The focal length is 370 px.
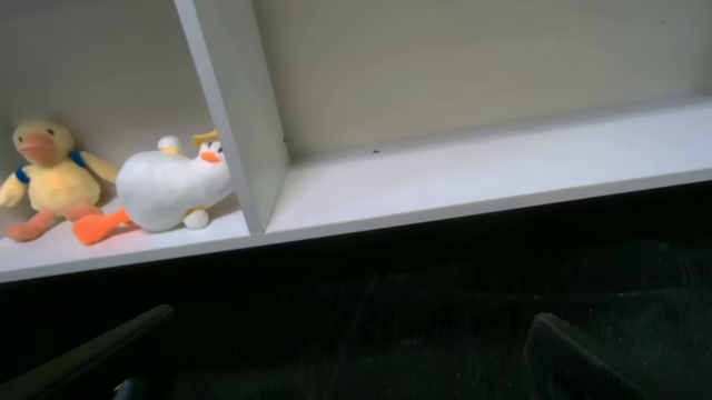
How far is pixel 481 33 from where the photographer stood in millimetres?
423

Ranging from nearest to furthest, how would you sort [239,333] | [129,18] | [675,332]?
[675,332] → [239,333] → [129,18]

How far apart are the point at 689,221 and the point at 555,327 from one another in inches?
15.79

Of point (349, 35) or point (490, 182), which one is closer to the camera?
point (490, 182)

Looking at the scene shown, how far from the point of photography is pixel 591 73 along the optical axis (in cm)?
44.6

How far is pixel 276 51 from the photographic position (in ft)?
1.392

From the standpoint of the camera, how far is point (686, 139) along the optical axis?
356mm

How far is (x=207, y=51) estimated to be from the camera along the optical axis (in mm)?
255

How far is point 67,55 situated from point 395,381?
1.563 feet

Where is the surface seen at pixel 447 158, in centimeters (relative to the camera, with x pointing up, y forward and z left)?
(5.0, 40.1, -10.3)

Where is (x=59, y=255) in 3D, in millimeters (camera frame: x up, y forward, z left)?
(-48, 339, 276)

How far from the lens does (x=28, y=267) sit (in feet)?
1.080

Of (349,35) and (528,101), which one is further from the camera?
(528,101)

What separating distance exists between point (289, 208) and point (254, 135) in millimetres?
76

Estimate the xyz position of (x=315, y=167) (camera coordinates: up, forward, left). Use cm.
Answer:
(4.4, 43.9, 4.6)

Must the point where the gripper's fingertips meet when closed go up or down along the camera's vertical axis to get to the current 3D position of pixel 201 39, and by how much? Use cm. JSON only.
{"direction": "up", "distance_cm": 14.5}

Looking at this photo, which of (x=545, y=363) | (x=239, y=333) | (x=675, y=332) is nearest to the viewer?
(x=545, y=363)

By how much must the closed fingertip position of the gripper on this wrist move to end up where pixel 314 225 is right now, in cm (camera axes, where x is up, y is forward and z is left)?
(1.2, 21.4, 3.4)

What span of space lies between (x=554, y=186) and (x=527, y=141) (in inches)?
4.42

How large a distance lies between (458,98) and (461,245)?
0.187m

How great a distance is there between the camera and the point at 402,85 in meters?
0.447

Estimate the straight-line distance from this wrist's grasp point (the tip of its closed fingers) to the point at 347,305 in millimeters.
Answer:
260

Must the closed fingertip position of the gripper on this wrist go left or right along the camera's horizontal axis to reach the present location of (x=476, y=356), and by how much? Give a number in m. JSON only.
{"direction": "right", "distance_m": 0.094}

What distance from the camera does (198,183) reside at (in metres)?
0.330

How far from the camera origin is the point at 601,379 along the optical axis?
0.227 feet

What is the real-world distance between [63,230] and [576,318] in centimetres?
50.0

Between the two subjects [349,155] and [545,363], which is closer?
[545,363]
